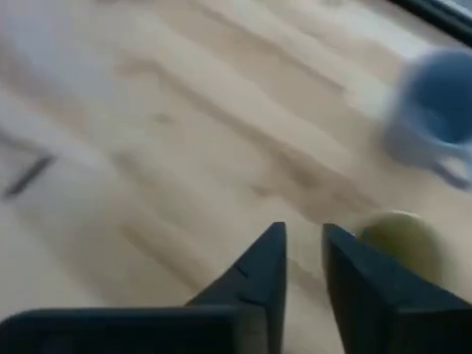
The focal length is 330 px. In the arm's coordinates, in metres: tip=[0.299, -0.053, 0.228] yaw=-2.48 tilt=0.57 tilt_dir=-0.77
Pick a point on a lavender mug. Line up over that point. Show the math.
Lavender mug: pixel (455, 101)
Spot straight below the gripper: (312, 245)
Gap right in the image ~ 0.143 m
Gap up in the image ~ 0.138 m
Image right, in the arm's axes = (cos(yaw), sin(yaw)) = (cos(-2.48), sin(-2.48)) = (-0.789, -0.614)
Image up, in the arm's axes = (-sin(yaw), cos(yaw)) = (0.614, -0.789)
Move = gap right * image right + gap up * image up = 0.143 * (-0.789, -0.614) + 0.138 * (0.614, -0.789) = (-0.028, -0.197) m
Goal = tip + move = (0.299, -0.053) + (-0.028, -0.197) = (0.271, -0.250) m
Length of the move = sqrt((-0.028)**2 + (-0.197)**2) = 0.199 m
Already lined up (within 0.02 m)? 0.199 >= 0.02, so no
